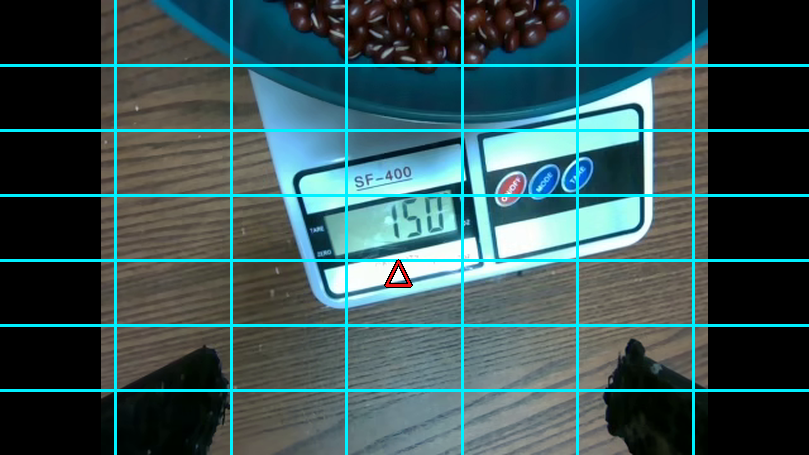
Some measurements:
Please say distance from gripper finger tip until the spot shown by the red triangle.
Approx. 8.5 cm
